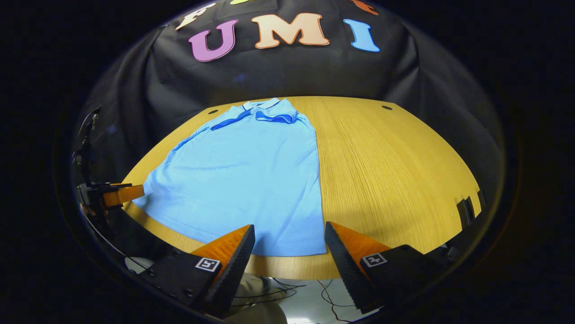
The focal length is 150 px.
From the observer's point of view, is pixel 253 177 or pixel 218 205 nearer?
pixel 218 205

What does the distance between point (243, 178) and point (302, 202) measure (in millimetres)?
109

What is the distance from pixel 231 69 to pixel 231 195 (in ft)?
2.339

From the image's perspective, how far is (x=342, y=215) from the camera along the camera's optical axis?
0.540 feet

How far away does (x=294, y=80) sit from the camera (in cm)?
59.2

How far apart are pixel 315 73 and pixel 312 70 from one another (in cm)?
2.2

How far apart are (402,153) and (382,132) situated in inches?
3.90

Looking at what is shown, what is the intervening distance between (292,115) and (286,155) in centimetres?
18.0

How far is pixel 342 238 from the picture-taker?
0.105m

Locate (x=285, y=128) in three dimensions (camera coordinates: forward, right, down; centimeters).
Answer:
(36.4, -0.5, -11.2)

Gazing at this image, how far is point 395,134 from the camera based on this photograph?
1.008ft

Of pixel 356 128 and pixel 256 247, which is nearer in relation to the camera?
pixel 256 247

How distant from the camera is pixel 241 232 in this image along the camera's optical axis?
0.403 ft

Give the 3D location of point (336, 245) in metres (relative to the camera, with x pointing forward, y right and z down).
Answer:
(0.106, 0.043, 0.080)

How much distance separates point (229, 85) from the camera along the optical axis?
602 mm

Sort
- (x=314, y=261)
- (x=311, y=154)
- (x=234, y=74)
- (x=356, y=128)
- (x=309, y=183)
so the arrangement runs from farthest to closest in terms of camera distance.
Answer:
1. (x=234, y=74)
2. (x=356, y=128)
3. (x=311, y=154)
4. (x=309, y=183)
5. (x=314, y=261)

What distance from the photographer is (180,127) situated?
1.640 feet

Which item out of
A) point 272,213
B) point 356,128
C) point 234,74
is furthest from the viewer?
point 234,74

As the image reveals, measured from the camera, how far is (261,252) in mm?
136

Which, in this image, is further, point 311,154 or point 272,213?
point 311,154

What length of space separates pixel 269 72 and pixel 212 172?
0.616 m

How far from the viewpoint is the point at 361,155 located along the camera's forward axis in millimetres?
250

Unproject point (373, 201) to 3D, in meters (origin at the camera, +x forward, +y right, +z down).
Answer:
(0.172, 0.121, 0.057)
